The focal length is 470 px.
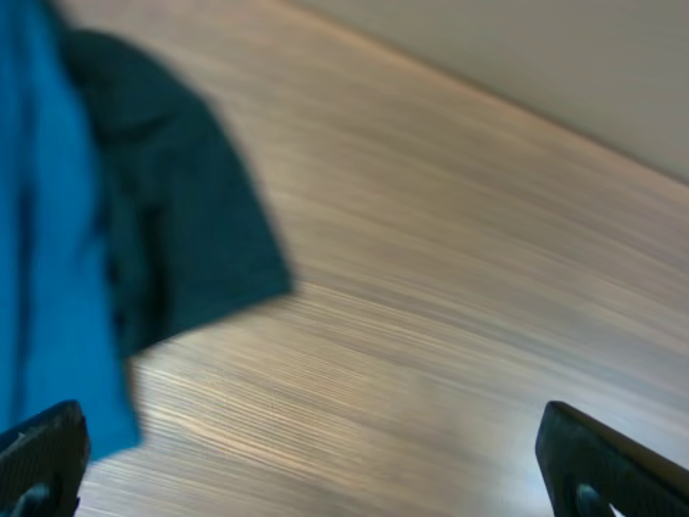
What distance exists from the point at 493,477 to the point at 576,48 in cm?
35.1

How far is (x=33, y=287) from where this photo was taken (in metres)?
0.297

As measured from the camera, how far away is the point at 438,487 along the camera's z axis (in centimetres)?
35.8

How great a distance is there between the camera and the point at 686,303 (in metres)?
0.464

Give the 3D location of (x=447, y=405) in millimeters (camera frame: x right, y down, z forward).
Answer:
(81, 117, 376)

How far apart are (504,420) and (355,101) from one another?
11.83 inches

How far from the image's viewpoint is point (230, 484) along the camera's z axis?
32.0cm

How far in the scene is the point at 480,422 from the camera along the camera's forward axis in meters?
0.380

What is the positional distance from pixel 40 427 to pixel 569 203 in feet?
1.541

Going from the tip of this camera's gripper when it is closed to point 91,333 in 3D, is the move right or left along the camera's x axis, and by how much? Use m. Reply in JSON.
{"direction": "left", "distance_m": 0.158}

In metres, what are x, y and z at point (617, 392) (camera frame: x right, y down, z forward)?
(0.239, 0.118, 0.420)

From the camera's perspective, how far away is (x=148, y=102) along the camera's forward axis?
35.1cm

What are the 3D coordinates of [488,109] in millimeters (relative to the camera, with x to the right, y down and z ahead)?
(139, -143, 457)

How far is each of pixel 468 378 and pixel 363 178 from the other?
18.8 centimetres

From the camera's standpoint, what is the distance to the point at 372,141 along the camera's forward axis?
415 mm

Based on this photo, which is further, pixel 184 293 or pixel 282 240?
pixel 282 240

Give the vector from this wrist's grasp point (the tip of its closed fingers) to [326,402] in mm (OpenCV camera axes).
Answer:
(-7, 75, 256)

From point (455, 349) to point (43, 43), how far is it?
0.393 meters

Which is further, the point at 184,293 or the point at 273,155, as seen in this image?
the point at 273,155

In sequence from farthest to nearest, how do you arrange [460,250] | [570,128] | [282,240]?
[570,128] > [460,250] > [282,240]

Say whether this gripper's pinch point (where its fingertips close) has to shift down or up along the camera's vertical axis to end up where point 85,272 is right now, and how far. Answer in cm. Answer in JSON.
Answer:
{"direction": "up", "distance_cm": 2.5}

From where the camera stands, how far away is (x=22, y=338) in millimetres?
288

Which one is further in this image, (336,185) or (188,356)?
(336,185)

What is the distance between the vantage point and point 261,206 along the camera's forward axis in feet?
1.198

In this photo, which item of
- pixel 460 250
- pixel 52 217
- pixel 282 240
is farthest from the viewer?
pixel 460 250

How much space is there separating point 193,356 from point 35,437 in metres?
0.268

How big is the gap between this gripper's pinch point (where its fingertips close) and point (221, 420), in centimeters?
26.0
